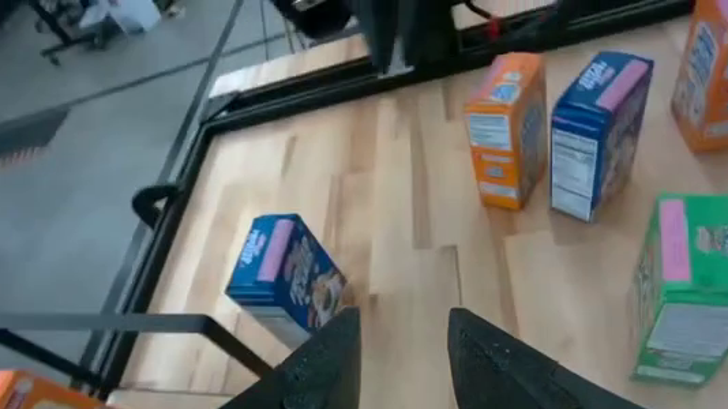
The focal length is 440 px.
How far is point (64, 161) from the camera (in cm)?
274.0
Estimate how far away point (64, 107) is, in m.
3.23
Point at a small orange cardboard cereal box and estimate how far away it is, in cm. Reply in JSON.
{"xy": [2, 394], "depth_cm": 26.8}
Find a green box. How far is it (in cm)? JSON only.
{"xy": [695, 288], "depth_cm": 21.9}
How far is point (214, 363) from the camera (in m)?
0.44
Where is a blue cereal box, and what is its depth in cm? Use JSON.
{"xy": [601, 102], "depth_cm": 31.2}
